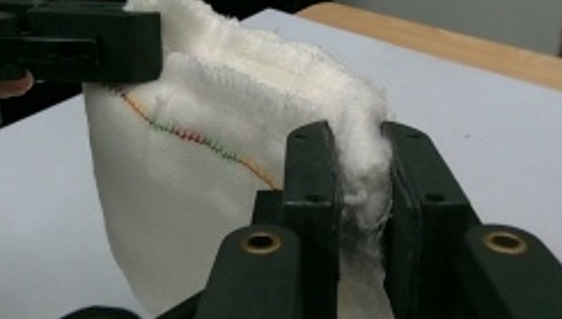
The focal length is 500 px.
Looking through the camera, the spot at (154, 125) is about 6.2 in away.
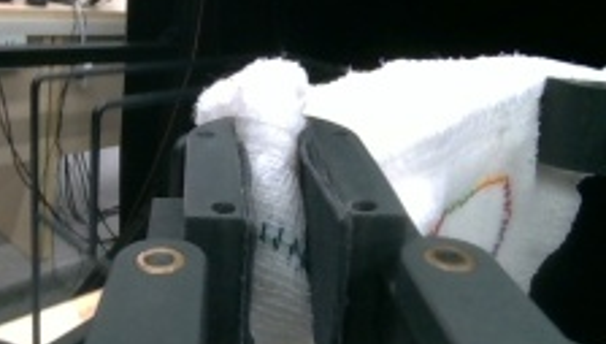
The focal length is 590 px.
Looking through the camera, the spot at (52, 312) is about 21.2 in away.
